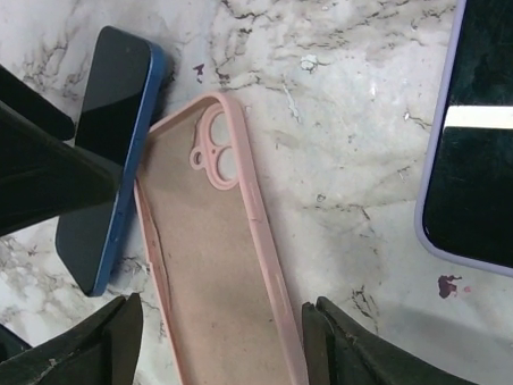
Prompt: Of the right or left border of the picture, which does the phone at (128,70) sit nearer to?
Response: Left

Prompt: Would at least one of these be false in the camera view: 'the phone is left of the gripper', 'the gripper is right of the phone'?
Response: No

